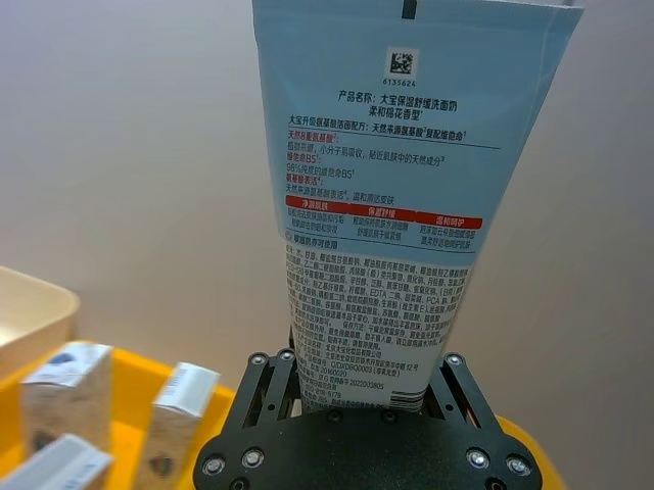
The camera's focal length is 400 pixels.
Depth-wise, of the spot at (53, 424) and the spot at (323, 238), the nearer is the spot at (323, 238).
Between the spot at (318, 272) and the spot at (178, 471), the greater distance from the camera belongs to the spot at (178, 471).
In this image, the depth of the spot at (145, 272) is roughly 44.7 cm.
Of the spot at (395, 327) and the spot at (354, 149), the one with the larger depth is the spot at (395, 327).
